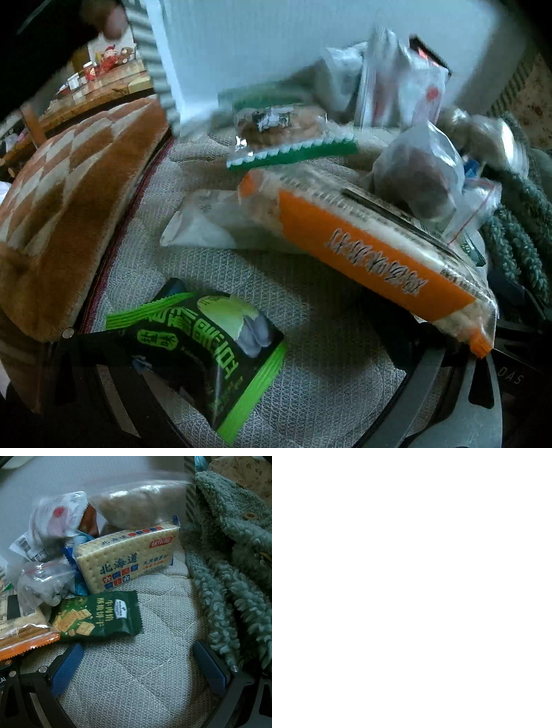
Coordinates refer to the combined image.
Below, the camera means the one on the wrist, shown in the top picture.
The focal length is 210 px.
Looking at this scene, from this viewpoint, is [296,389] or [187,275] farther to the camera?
[187,275]

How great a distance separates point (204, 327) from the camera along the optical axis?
61 mm

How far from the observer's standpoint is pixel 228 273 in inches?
4.47

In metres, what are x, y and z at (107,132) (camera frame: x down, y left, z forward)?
(-0.112, 0.201, 0.179)

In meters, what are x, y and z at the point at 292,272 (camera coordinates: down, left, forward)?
(0.026, -0.010, 0.113)

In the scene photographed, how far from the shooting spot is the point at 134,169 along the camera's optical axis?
14.6cm

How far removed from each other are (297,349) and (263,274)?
0.146 ft

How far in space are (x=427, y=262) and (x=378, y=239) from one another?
2.0cm

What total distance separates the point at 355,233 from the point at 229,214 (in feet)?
0.225

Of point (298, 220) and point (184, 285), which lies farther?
point (184, 285)

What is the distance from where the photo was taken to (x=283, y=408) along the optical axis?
0.072m

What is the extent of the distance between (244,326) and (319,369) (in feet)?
0.159

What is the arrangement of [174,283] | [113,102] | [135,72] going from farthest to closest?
[135,72] > [113,102] > [174,283]

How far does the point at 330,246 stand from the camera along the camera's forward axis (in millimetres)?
72

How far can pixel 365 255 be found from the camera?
66 mm

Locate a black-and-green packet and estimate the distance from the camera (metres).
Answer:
(204, 352), 0.056 metres

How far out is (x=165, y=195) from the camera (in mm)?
151

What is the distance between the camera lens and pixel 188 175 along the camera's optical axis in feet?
0.532
